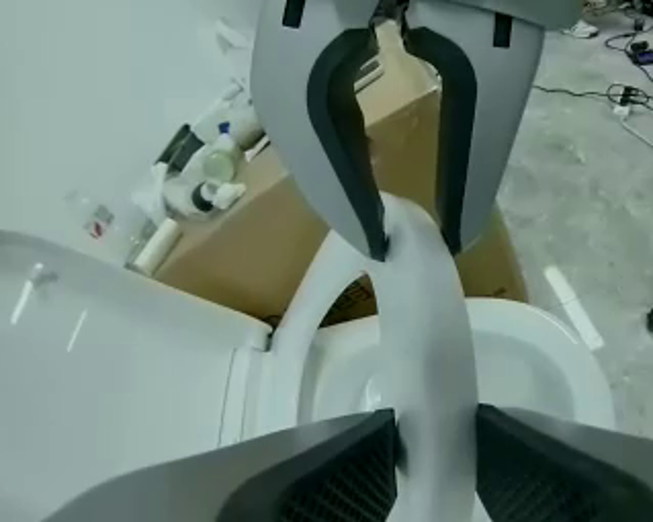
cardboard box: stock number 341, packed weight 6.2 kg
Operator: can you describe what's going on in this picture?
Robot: grey and black gripper jaws are around a white toilet seat that's lifted above the bowl. behind it there's a cardboard box with bottles and other clutter by a pale wall. some cables lie on the grey floor off to the right.
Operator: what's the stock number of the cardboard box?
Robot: the cardboard box's stock number is 341.
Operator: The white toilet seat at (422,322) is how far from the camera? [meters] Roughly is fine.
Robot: Close to 0.11m.
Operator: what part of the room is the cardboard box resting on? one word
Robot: floor
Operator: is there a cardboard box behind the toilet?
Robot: yes, there is
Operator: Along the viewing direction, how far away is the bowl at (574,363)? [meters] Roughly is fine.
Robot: It's 0.25m away.
